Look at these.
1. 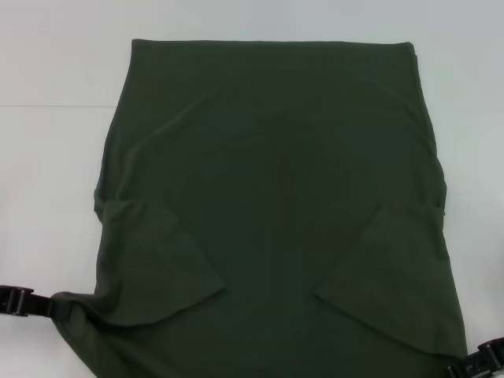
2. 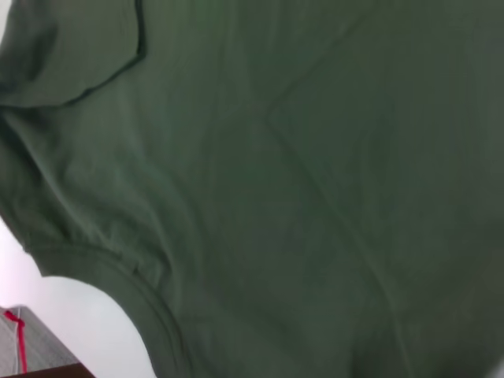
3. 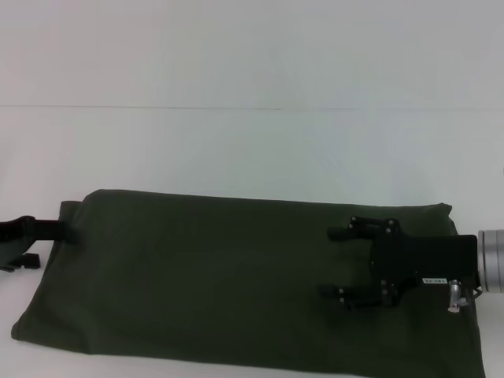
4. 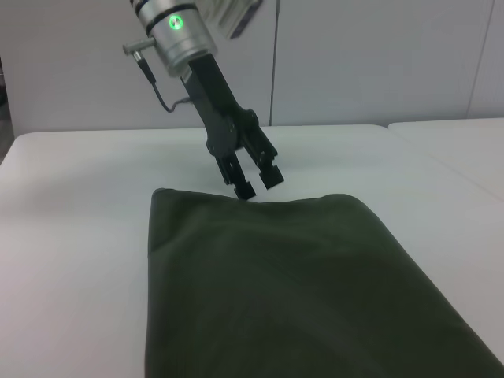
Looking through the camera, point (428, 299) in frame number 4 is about 40.1 cm away.
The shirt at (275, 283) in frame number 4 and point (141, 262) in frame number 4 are 13.2 cm apart.
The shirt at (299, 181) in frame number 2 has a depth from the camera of 25.4 cm.
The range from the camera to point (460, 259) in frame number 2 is 20.2 cm.
